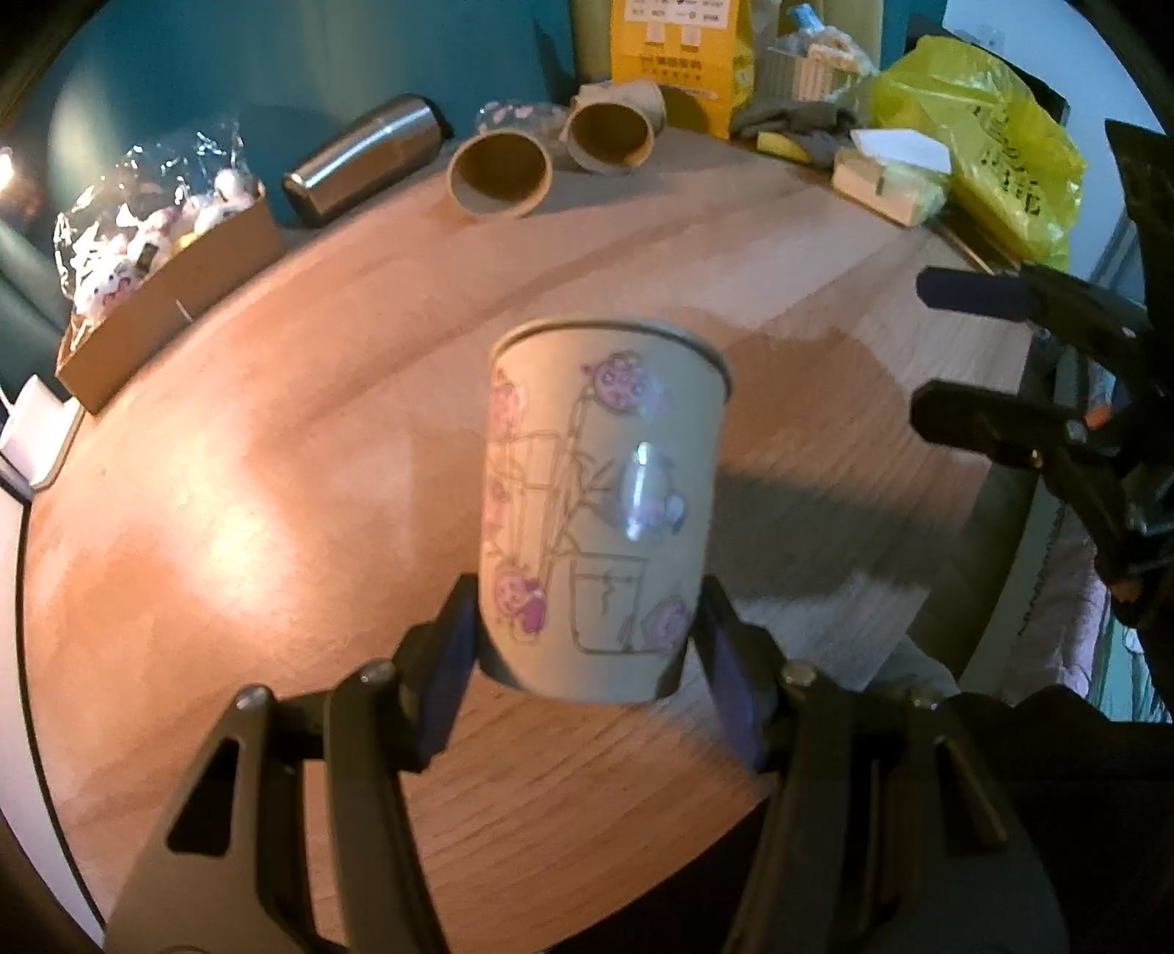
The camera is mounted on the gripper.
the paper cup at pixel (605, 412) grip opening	5.1 cm
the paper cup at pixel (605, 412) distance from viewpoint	8.9 cm
